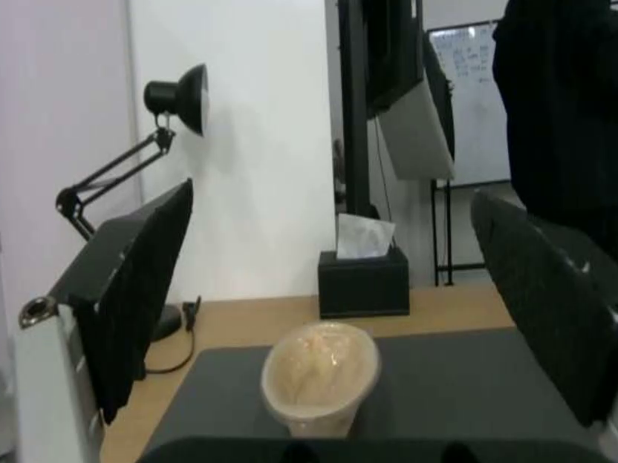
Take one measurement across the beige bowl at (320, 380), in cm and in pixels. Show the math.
Real span ≈ 14.4 cm
Edge pixels: (261, 380), (376, 380)
Span in the image = 376 − 261 = 115 px
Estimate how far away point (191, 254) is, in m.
0.991
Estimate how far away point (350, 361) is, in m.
0.532
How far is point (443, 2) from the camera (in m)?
2.901
